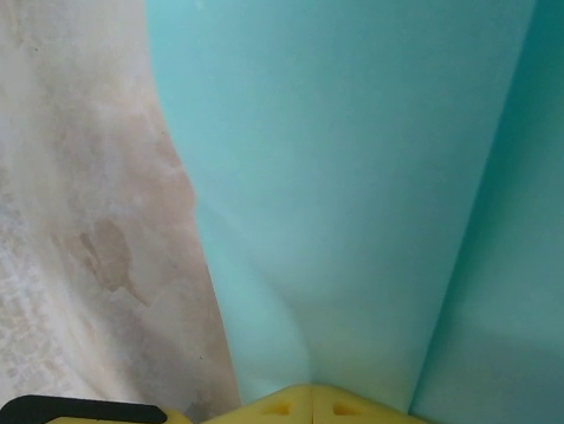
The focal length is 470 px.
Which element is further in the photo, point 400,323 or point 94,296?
point 94,296

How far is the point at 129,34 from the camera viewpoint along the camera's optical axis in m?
0.11

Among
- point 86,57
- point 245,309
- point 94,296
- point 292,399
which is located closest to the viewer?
point 292,399

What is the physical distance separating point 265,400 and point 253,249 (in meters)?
0.03

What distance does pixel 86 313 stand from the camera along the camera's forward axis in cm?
18.8

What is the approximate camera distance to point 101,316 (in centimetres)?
17.5

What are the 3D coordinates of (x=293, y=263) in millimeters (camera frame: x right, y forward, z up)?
(2, 86, -10)

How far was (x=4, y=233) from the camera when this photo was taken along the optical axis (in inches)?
10.06

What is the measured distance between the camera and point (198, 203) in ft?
0.34

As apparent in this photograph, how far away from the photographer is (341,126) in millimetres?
70

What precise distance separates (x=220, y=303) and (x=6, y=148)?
148 mm

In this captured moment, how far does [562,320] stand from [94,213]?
0.447 feet

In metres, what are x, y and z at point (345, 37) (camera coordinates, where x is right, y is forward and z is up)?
(0.009, 0.066, 0.024)

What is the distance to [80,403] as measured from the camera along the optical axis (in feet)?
0.40

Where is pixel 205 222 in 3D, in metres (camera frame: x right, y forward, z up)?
(-0.017, 0.104, -0.002)

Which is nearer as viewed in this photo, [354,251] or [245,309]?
[354,251]

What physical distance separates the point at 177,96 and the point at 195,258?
3.7 centimetres

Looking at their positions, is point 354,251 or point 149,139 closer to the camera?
point 354,251

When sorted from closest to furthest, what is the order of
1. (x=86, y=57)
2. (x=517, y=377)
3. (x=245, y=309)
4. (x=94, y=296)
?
(x=517, y=377)
(x=245, y=309)
(x=86, y=57)
(x=94, y=296)

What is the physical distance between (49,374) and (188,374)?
0.606ft

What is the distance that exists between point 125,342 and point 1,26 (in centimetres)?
11.6

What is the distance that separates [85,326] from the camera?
19.4cm

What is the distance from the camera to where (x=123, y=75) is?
4.46 inches
